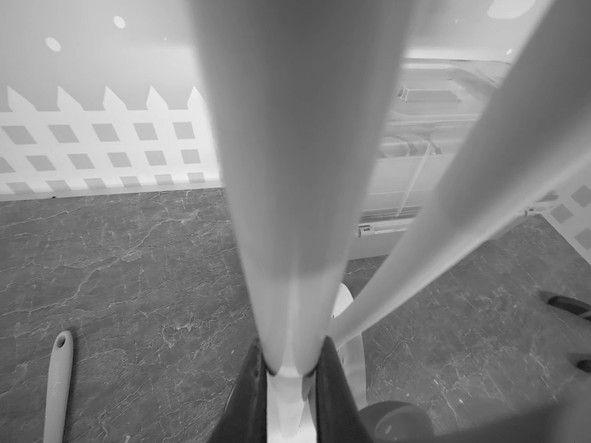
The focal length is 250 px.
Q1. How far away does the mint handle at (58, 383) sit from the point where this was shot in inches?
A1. about 10.3 inches

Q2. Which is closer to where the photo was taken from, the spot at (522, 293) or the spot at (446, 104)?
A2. the spot at (446, 104)

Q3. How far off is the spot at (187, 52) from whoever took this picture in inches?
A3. about 13.4 inches

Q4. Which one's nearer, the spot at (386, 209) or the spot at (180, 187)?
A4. the spot at (386, 209)

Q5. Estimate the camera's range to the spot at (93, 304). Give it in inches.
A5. about 12.7 inches

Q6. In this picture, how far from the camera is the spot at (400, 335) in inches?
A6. about 13.4 inches

